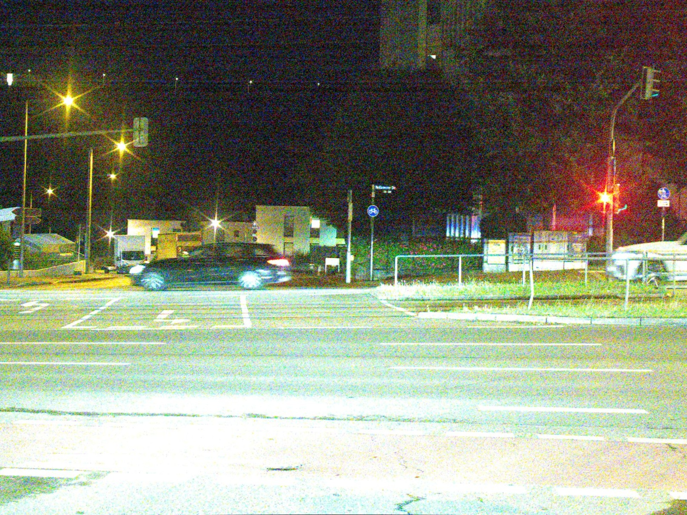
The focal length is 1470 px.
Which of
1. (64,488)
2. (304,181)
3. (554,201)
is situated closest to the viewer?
(64,488)

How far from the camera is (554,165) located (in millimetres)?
54497

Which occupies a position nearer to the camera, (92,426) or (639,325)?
(92,426)

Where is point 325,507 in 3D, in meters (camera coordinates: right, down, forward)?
(-0.11, 1.44, 8.56)

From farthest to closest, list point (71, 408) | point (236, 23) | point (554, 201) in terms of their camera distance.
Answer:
1. point (554, 201)
2. point (236, 23)
3. point (71, 408)

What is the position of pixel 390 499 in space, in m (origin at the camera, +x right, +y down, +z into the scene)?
(0.28, 1.44, 8.85)

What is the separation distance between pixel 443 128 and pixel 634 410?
1766 inches

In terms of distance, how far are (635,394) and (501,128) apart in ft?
123

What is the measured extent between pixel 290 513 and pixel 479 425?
14.9 ft

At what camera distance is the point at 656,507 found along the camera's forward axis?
345 inches

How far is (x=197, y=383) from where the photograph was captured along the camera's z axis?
15262 millimetres

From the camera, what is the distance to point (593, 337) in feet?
70.1

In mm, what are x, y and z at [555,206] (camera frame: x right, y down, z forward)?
(7787, -1859, 54212)

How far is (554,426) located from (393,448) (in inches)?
78.3

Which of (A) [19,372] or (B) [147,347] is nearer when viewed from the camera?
(A) [19,372]

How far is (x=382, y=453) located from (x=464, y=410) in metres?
2.97

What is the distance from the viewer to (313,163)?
79683 mm

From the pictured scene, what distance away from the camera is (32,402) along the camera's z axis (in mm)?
13442

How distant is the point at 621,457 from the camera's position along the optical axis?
10.8 m

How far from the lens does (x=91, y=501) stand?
859cm

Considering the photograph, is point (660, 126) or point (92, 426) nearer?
point (92, 426)

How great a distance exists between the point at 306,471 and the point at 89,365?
759 centimetres

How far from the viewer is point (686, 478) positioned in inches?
392
